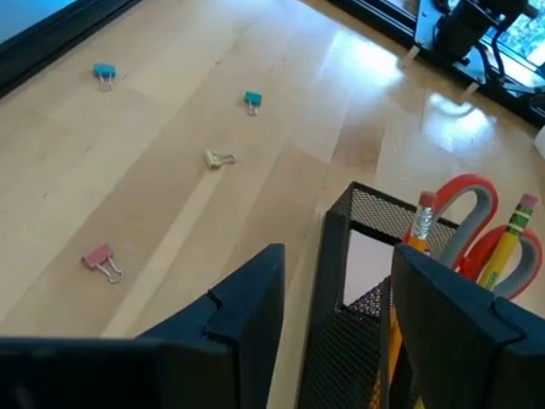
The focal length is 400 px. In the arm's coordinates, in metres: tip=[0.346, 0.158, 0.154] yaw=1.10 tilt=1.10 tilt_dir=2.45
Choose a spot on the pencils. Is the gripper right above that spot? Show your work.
Pencils: pixel (423, 219)
Going straight down, the gripper lands at: (211, 396)
Gap right in the image: about 0.057 m
Gap up in the image: about 0.049 m
Image right, in the arm's axes = (cos(yaw), sin(yaw)) = (cos(1.10), sin(1.10)) = (0.454, 0.891)
Image up, in the arm's axes = (-sin(yaw), cos(yaw)) = (-0.891, 0.454)
Move = gap right * image right + gap up * image up = 0.057 * (0.454, 0.891) + 0.049 * (-0.891, 0.454) = (-0.018, 0.073) m
Goal = tip + move = (0.346, 0.158) + (-0.018, 0.073) = (0.328, 0.231) m
Distance to move = sqrt((-0.018)^2 + 0.073^2) = 0.075 m
Lined up (within 0.02 m)? 0.075 >= 0.02, so no
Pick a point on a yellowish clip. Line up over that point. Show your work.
Yellowish clip: pixel (219, 159)
Going straight down, the gripper lands at: (211, 396)
Gap right in the image: about -0.023 m, ignoring height (the point only appears right of the landing spot because of the viewpoint)
Gap up in the image: about 0.175 m
Image right, in the arm's axes = (cos(yaw), sin(yaw)) = (cos(1.10), sin(1.10)) = (0.454, 0.891)
Image up, in the arm's axes = (-sin(yaw), cos(yaw)) = (-0.891, 0.454)
Move = gap right * image right + gap up * image up = -0.023 * (0.454, 0.891) + 0.175 * (-0.891, 0.454) = (-0.166, 0.059) m
Goal = tip + move = (0.346, 0.158) + (-0.166, 0.059) = (0.180, 0.217) m
Distance to move = sqrt((-0.166)^2 + 0.059^2) = 0.176 m
Lined up before the move (within 0.02 m)? 0.176 >= 0.02, so no
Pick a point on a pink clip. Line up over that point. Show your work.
Pink clip: pixel (99, 260)
Going straight down, the gripper lands at: (211, 396)
Gap right in the image: about -0.081 m
Gap up in the image: about 0.067 m
Image right, in the arm's axes = (cos(yaw), sin(yaw)) = (cos(1.10), sin(1.10)) = (0.454, 0.891)
Image up, in the arm's axes = (-sin(yaw), cos(yaw)) = (-0.891, 0.454)
Move = gap right * image right + gap up * image up = -0.081 * (0.454, 0.891) + 0.067 * (-0.891, 0.454) = (-0.096, -0.042) m
Goal = tip + move = (0.346, 0.158) + (-0.096, -0.042) = (0.250, 0.116) m
Distance to move = sqrt((-0.096)^2 + (-0.042)^2) = 0.105 m
Lined up before the move (within 0.02 m)? 0.105 >= 0.02, so no
